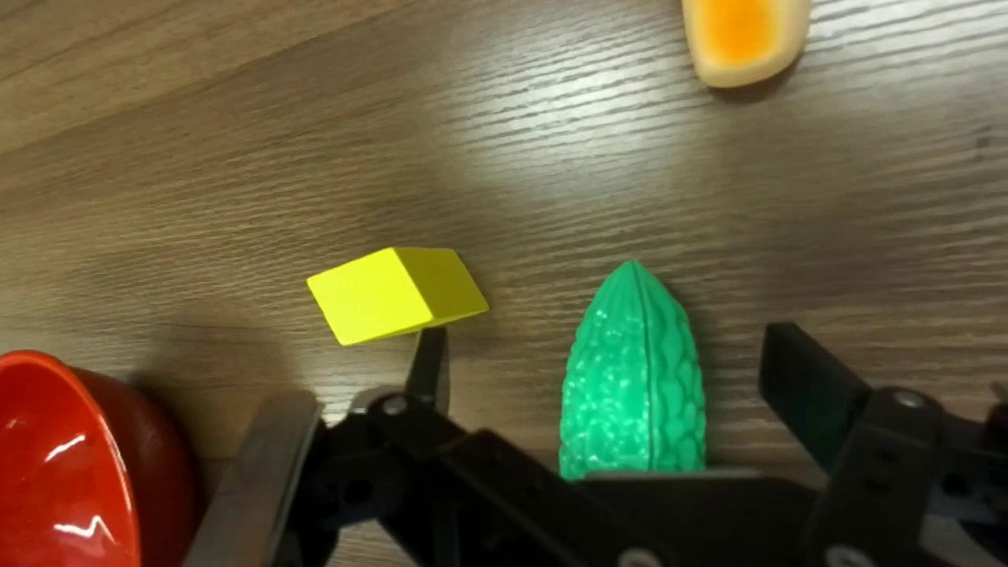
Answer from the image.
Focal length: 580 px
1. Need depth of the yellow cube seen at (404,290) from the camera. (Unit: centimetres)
Roughly 18.7 centimetres
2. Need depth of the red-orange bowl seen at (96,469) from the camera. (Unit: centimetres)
Roughly 32.6 centimetres
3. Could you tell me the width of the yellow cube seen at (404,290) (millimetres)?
Roughly 29 millimetres
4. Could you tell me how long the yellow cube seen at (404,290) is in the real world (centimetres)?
Roughly 5.4 centimetres
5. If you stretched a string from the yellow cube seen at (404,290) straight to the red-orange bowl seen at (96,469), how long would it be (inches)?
Roughly 10.3 inches
